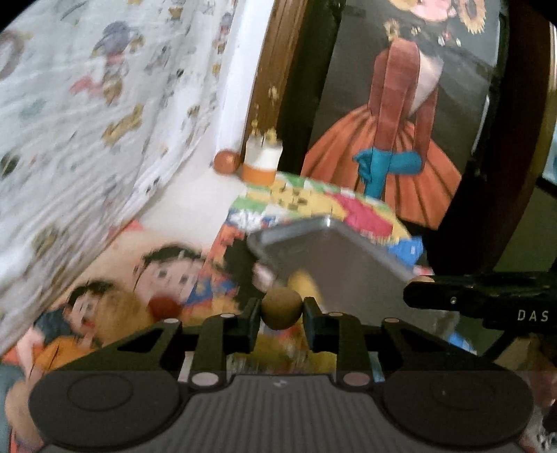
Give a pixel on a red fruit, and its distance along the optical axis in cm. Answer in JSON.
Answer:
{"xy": [164, 307], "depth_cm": 21.3}

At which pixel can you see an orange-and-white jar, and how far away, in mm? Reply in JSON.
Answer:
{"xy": [261, 160], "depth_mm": 547}

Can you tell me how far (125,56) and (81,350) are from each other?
0.275 m

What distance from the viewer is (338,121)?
2.526ft

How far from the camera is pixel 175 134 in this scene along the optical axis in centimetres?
34.4

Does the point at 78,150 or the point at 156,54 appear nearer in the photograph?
the point at 78,150

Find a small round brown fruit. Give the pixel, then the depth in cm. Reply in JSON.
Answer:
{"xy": [281, 308], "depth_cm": 13.5}

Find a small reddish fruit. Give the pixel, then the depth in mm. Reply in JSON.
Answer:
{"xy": [226, 162], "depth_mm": 581}

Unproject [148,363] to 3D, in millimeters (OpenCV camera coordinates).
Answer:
(-38, 35, 61)

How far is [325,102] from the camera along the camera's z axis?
2.438 ft

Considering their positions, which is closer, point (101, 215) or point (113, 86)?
point (113, 86)

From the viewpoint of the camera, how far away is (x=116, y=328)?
161 millimetres

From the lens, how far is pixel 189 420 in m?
0.043

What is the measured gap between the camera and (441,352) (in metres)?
0.063

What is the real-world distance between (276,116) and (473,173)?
784mm

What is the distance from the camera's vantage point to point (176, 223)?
1.237 feet

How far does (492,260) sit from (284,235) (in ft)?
2.658

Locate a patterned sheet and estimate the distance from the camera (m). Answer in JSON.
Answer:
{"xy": [87, 122], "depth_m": 0.160}

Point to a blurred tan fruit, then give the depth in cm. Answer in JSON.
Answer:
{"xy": [118, 317], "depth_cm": 16.5}

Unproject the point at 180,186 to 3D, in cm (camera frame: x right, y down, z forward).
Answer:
(-19.6, -10.8, 47.4)

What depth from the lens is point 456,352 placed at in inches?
2.45

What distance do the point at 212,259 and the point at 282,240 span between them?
0.123 m

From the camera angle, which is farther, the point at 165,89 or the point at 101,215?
the point at 165,89
